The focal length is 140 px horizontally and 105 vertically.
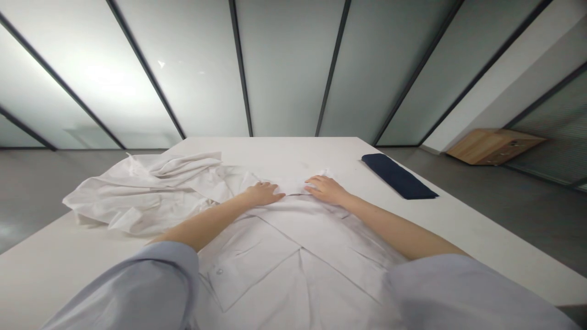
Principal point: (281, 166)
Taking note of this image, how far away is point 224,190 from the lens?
0.476 metres

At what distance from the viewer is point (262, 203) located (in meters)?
0.374

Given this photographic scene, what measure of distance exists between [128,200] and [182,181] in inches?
5.32

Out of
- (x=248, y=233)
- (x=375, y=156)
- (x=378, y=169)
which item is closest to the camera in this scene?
(x=248, y=233)

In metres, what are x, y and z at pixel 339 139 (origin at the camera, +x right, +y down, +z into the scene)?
(0.414, -0.252, 1.010)

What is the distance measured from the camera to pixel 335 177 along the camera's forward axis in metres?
0.561

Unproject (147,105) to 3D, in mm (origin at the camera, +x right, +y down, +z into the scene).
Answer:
(-1735, -1032, 1845)

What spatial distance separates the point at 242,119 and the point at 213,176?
68.37 inches

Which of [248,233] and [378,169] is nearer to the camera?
[248,233]

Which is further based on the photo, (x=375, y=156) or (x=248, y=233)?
(x=375, y=156)

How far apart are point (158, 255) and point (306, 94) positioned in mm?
2106

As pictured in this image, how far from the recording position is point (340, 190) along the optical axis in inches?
15.21

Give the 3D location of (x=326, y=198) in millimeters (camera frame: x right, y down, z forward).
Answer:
(125, 117, 390)

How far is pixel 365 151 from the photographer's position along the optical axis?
81.6 cm

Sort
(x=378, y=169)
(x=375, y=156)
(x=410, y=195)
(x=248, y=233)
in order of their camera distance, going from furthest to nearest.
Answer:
1. (x=375, y=156)
2. (x=378, y=169)
3. (x=410, y=195)
4. (x=248, y=233)

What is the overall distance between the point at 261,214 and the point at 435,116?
10.639 feet

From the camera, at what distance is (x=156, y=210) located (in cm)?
39.2

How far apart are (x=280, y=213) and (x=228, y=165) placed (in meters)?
0.398

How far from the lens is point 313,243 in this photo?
33.1cm

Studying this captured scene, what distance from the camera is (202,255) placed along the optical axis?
0.312 metres

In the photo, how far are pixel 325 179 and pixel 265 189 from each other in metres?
0.188

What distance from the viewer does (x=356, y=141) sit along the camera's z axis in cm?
97.8
